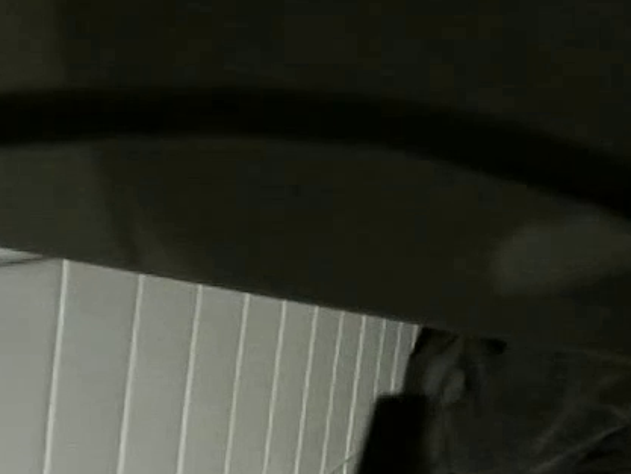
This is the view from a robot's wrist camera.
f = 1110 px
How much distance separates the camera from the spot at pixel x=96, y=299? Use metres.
0.556 m.
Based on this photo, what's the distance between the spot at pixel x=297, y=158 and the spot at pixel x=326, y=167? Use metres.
0.010 m.
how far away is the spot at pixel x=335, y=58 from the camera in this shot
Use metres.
0.353 m.
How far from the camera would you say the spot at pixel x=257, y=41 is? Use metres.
0.361 m.
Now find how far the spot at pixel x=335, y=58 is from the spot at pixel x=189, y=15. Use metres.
0.049 m.
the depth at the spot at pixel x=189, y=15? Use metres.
0.368 m.
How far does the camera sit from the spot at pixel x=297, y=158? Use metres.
0.359 m.
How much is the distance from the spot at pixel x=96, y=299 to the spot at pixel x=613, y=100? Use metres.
0.308 m.
